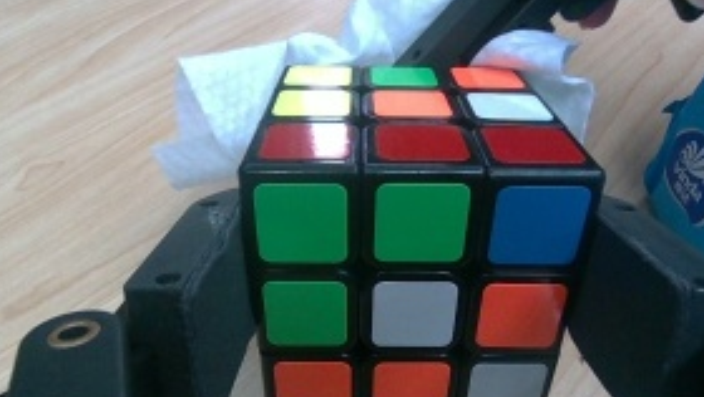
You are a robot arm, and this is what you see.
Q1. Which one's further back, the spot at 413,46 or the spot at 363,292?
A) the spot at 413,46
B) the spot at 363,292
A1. A

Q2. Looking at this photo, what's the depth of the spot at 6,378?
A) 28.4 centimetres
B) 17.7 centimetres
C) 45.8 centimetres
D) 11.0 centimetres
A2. B

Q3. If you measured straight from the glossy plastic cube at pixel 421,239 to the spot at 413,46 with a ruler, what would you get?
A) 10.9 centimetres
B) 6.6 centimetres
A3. B

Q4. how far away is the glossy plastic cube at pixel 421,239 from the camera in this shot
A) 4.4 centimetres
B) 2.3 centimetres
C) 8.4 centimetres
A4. C

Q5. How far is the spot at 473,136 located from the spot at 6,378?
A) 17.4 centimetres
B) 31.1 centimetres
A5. A

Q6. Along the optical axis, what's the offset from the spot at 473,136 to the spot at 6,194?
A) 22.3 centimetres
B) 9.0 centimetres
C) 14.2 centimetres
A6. C

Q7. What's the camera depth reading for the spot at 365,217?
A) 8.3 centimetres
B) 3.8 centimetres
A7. A

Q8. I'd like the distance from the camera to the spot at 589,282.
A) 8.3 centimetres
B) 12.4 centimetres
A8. A

